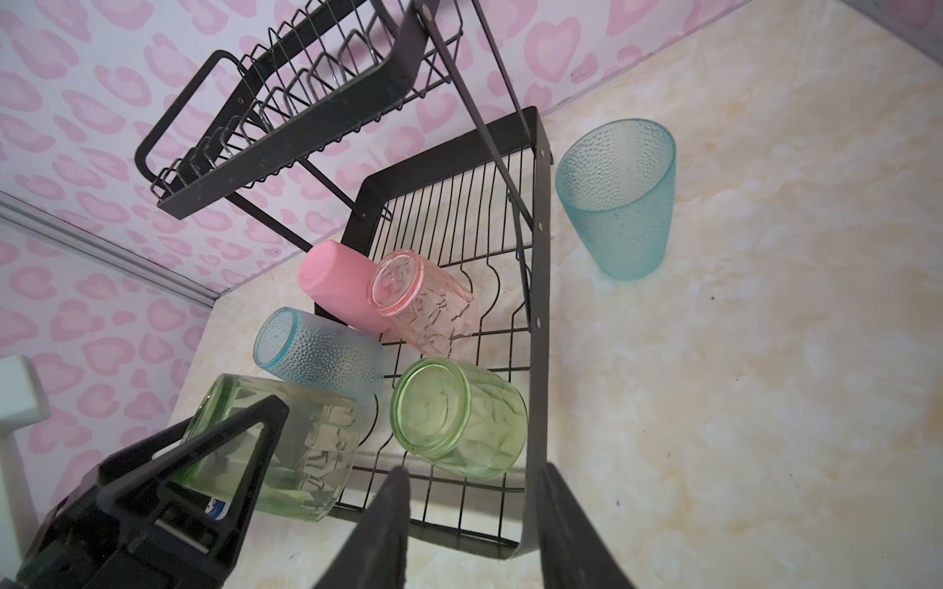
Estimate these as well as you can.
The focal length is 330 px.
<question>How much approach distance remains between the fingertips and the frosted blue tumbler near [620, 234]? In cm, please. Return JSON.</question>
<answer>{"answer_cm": 16.7}</answer>
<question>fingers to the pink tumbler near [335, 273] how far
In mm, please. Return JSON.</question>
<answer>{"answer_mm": 290}</answer>
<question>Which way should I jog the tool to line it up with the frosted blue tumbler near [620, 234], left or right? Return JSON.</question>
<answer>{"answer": "right"}</answer>
